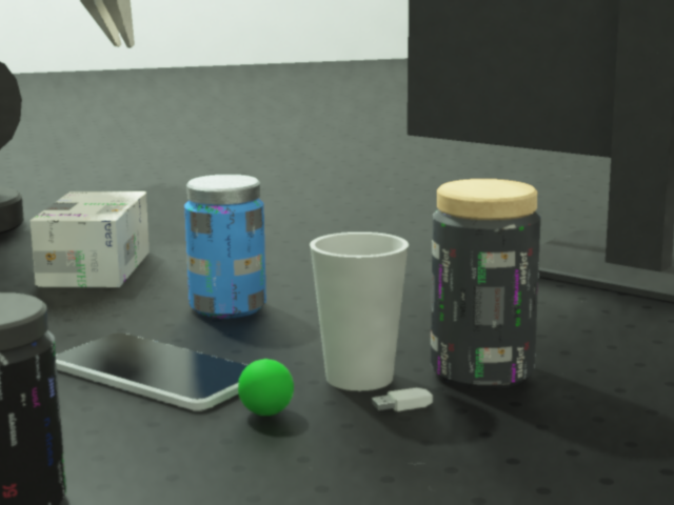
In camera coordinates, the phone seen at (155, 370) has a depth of 78.9 cm.
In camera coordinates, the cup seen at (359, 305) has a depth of 74.9 cm.
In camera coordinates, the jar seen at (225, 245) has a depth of 90.7 cm.
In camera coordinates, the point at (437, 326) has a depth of 77.8 cm.
